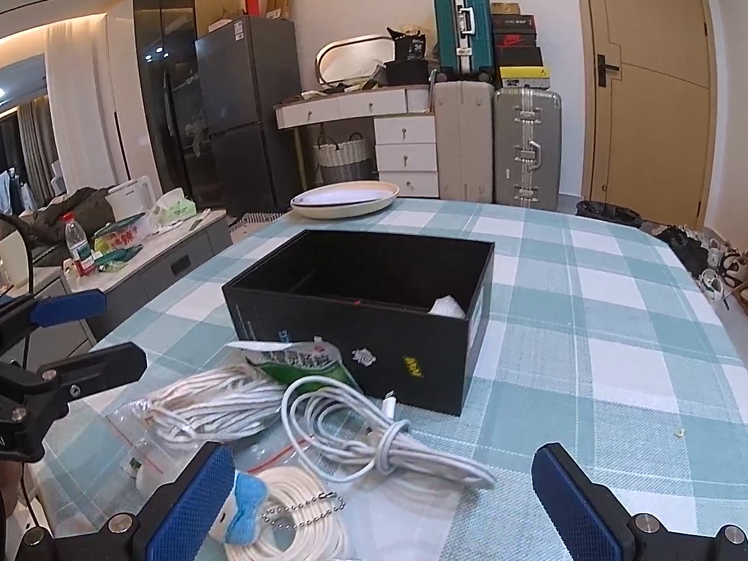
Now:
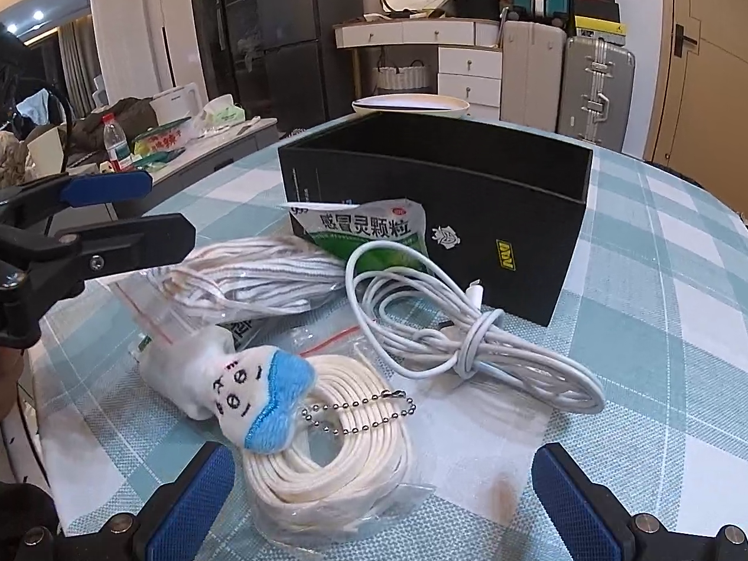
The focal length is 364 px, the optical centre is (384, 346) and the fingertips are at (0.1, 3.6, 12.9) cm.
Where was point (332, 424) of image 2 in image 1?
[287, 520]
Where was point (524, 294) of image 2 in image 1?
[435, 392]
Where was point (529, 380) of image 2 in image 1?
[437, 470]
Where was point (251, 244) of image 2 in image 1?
[210, 378]
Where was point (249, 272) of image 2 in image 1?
[210, 409]
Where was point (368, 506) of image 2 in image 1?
out of view
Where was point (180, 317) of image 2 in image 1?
[163, 450]
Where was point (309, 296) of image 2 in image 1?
[260, 418]
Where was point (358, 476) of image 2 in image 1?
[309, 556]
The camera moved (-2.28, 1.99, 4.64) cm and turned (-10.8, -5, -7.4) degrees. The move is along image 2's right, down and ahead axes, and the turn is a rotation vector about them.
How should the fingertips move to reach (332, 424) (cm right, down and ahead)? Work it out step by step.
Same point in image 1: (287, 520)
Lens distortion: too large to triangulate
Depth by eye ≈ 14.2 cm
Right of the camera = (x - centre x) * depth / focal length = (332 - 384) * 14.2 / 364 = -2.0 cm
Down from the camera = (y - centre y) * depth / focal length = (424 - 346) * 14.2 / 364 = 3.0 cm
Offset = (right, down, depth) - fingertips = (-2.0, 3.0, 14.2) - (0.1, 3.6, 12.9) = (-2.1, -0.6, 1.3) cm
If I closed now, would that point be between the fingertips? maybe
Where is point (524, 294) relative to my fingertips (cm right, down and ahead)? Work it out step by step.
Same point in image 1: (435, 392)
Lens distortion: too large to triangulate
Depth by eye ≈ 17.8 cm
Right of the camera ≈ 7.3 cm
Down from the camera ≈ -2.7 cm
Offset = (right, down, depth) - fingertips = (7.3, -2.7, 17.8) - (0.1, 3.6, 12.9) = (7.2, -6.3, 4.9) cm
If I closed now, would that point be between the fingertips? no
